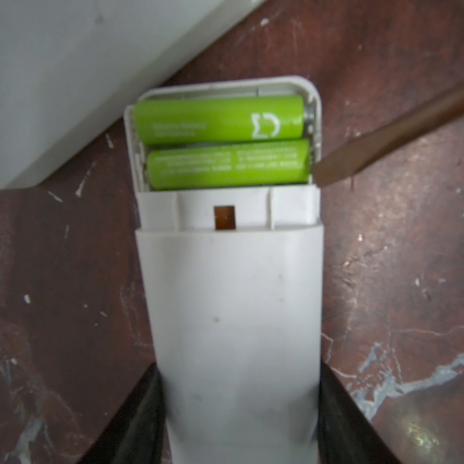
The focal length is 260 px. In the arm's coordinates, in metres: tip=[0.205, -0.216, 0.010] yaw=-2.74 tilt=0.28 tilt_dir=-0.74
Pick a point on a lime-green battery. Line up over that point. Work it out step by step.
Lime-green battery: pixel (264, 163)
Going straight down, the gripper lands at: (242, 381)
Offset right in the picture ≈ 0.007 m
Offset up in the picture ≈ 0.071 m
Picture right, in the arm's axes = (cos(yaw), sin(yaw)) = (cos(-2.74), sin(-2.74)) = (-0.920, -0.391)
Picture up, in the arm's axes = (-sin(yaw), cos(yaw)) = (0.391, -0.920)
Move = offset right * picture right + offset up * picture up = 0.007 * (-0.920, -0.391) + 0.071 * (0.391, -0.920) = (0.021, -0.068) m
New position = tip + move = (0.205, -0.216) + (0.021, -0.068) = (0.226, -0.284) m
Length of the move = sqrt(0.021^2 + (-0.068)^2) = 0.071 m
Lined up to begin with (within 0.02 m)? 0.071 >= 0.02, so no
